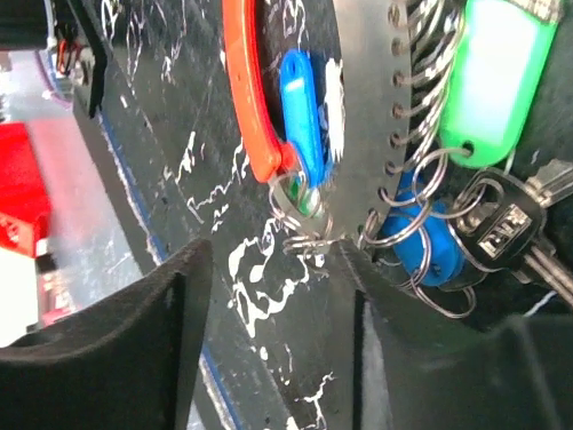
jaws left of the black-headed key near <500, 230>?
Yes
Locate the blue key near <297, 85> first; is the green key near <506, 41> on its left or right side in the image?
Right
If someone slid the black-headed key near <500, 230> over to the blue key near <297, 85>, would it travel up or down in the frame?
Up
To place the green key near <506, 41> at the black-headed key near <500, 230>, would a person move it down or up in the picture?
Down
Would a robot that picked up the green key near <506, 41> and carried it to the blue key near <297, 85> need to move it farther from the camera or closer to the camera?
Farther
